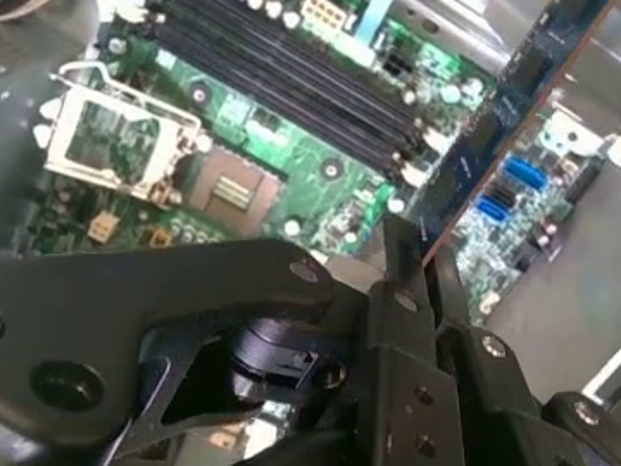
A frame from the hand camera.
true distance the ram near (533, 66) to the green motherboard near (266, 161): 0.233 metres
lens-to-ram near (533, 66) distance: 0.141 metres
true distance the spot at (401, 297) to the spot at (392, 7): 0.242 metres
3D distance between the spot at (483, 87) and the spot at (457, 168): 0.199 metres
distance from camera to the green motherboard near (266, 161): 0.364 metres
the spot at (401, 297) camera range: 0.123 metres
